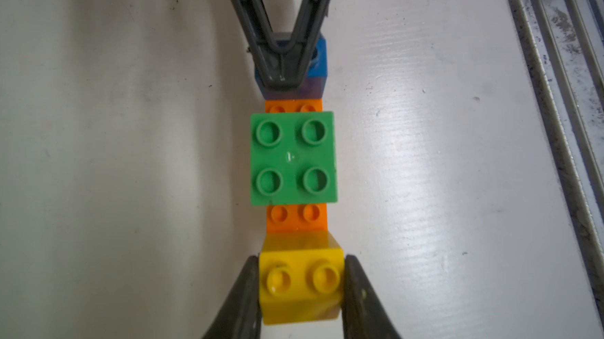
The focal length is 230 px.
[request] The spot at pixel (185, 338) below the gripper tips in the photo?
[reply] Yes.
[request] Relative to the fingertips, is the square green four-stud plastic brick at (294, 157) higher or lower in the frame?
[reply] Higher.
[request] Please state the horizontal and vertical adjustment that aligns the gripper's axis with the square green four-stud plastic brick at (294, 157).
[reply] Left 3 millimeters and up 42 millimeters.
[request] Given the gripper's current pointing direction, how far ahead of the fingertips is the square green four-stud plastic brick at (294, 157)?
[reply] 13 millimeters.
